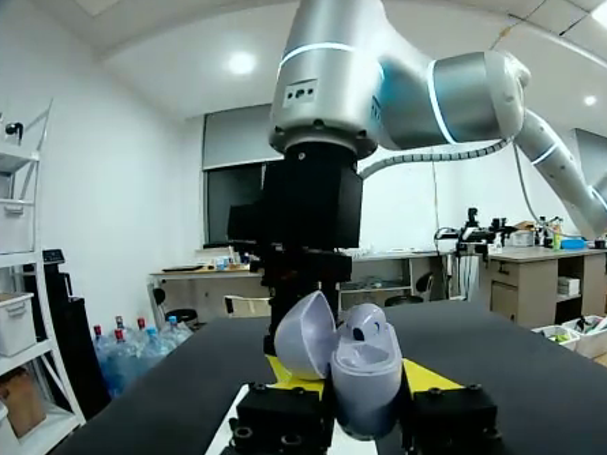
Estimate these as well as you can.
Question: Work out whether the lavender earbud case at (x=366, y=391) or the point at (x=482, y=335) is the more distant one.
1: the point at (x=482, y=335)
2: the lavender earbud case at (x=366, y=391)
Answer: 1: the point at (x=482, y=335)

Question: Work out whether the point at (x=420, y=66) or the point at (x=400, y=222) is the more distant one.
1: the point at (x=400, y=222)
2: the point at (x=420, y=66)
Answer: 1: the point at (x=400, y=222)

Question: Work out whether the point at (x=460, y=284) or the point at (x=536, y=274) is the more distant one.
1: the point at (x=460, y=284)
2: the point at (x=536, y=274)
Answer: 1: the point at (x=460, y=284)

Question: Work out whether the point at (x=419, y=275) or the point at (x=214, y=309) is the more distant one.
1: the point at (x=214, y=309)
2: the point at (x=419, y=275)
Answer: 1: the point at (x=214, y=309)

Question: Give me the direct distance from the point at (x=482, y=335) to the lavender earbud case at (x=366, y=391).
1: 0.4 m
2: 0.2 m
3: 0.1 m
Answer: 1: 0.4 m

